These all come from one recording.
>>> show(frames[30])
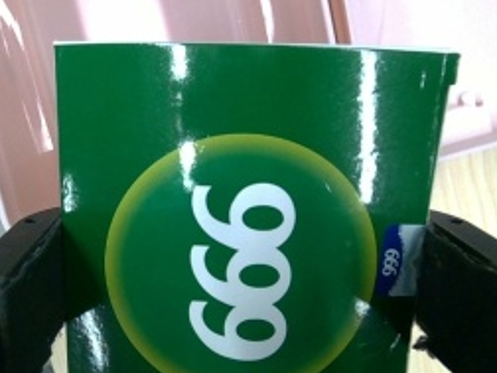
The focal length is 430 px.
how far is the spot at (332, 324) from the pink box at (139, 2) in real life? About 272 millimetres
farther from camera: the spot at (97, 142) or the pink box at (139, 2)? The pink box at (139, 2)
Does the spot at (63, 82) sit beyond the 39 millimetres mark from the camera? Yes
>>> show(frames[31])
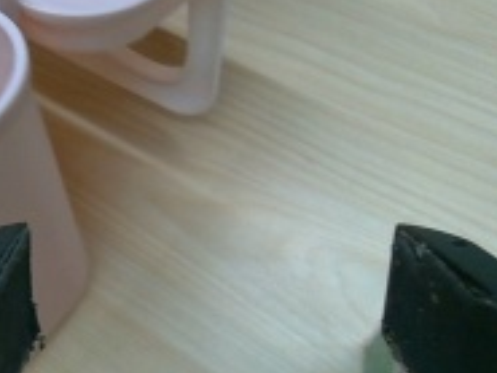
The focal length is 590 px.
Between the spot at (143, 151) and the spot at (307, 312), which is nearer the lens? The spot at (307, 312)
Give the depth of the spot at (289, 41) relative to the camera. About 327 millimetres
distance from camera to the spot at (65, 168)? About 274 millimetres
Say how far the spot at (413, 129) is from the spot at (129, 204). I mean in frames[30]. About 55 millimetres
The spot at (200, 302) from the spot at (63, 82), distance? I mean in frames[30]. About 50 millimetres
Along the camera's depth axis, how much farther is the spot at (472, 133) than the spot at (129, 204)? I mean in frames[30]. About 161 millimetres
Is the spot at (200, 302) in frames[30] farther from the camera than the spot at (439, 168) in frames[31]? No
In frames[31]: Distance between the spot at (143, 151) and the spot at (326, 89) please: About 99 millimetres
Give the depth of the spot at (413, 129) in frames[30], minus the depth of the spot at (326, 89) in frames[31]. -227 millimetres
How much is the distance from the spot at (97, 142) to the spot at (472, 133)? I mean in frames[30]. About 219 millimetres
